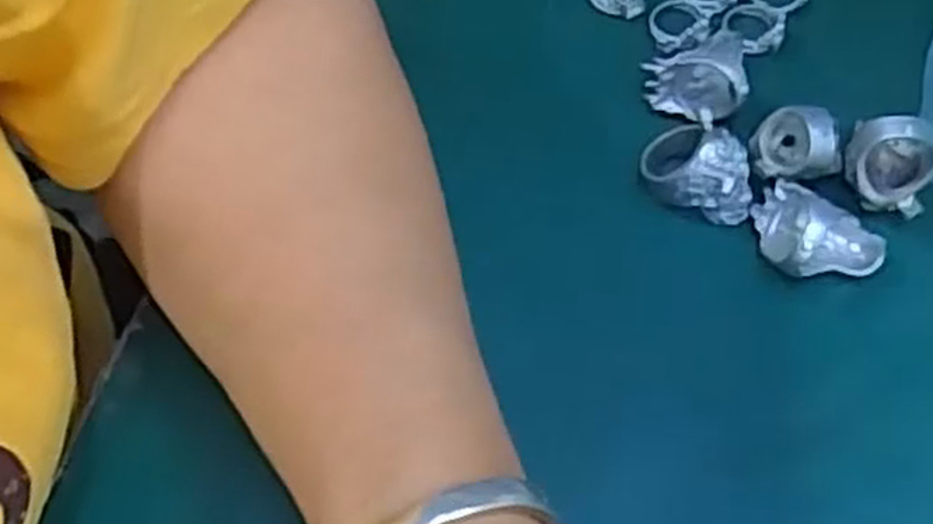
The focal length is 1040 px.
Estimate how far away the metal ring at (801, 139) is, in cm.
32.9
